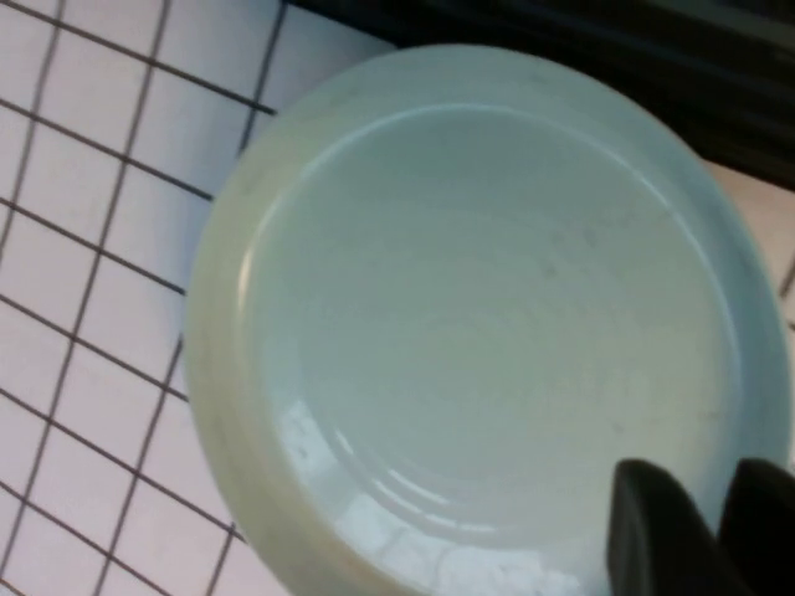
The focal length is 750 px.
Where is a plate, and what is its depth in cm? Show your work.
Position in the image: (483, 298)
Opposite edges: (186, 320), (780, 320)
Apparent size = 780 - 186 = 594 px
Real size ~ 21.8 cm
Distance = focal length * real size / apparent size = 750 * 21.8 / 594 = 27.5 cm
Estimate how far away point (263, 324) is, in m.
0.311
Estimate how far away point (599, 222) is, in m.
0.266
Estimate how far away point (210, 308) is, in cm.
31.0
